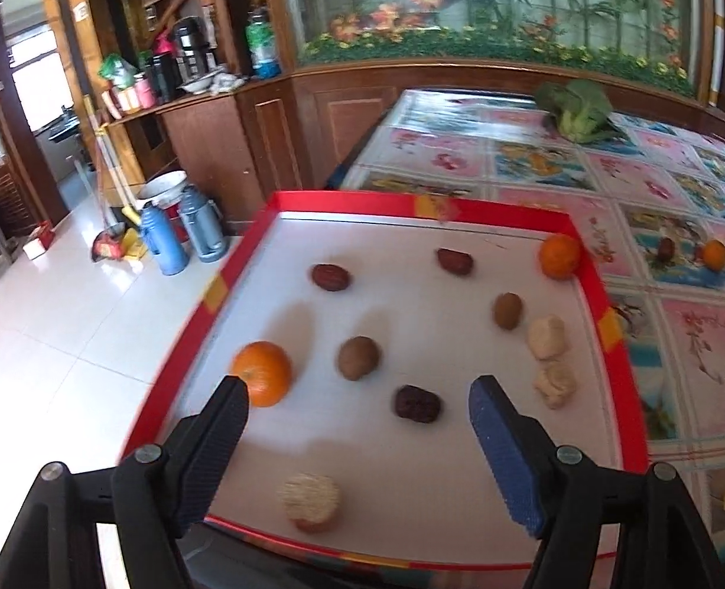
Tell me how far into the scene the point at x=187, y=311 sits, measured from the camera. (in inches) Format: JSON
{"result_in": 55.7}

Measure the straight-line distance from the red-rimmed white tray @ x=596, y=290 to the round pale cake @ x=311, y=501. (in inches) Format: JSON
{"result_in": 8.7}

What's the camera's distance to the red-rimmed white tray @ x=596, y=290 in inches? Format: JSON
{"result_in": 8.6}

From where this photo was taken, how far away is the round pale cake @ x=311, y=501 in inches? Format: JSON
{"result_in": 5.6}

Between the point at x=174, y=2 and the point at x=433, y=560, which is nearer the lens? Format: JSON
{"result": "point at x=433, y=560"}

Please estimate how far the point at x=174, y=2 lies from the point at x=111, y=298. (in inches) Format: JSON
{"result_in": 62.7}

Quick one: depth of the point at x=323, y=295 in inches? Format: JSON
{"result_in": 10.1}

